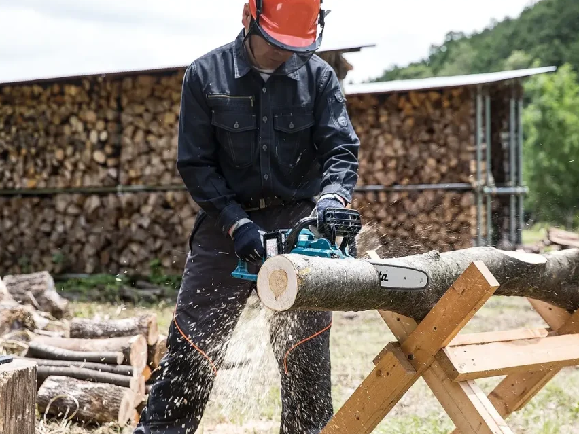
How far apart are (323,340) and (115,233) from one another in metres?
6.11

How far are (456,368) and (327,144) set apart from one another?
3.57ft

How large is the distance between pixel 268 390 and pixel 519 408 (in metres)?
1.72

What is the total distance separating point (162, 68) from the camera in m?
7.47

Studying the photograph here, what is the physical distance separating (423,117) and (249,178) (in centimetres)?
654

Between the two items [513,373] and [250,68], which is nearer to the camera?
[513,373]

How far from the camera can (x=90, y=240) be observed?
27.1 ft

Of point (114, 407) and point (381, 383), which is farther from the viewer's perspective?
point (114, 407)

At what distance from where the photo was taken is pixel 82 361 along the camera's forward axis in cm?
361

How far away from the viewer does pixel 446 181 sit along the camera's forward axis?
868 cm

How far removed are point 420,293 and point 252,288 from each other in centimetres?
82

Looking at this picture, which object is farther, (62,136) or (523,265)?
(62,136)

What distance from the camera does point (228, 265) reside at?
8.49 ft

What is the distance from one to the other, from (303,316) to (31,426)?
1.10 metres

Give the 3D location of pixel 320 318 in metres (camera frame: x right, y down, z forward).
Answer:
(0.12, 0.39, 2.54)

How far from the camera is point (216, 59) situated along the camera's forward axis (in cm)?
264

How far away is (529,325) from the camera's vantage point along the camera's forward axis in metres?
5.93

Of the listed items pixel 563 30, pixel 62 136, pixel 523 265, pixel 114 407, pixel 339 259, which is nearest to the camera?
pixel 339 259

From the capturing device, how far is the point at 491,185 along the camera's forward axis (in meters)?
8.71

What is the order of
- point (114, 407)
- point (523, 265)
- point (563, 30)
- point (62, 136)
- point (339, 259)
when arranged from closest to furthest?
1. point (339, 259)
2. point (523, 265)
3. point (114, 407)
4. point (62, 136)
5. point (563, 30)

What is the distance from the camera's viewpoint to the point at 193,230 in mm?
2728

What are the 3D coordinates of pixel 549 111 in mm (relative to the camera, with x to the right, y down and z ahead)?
(8269, -3352, 20838)

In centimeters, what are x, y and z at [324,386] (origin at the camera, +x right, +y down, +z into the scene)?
(13, 65, 253)
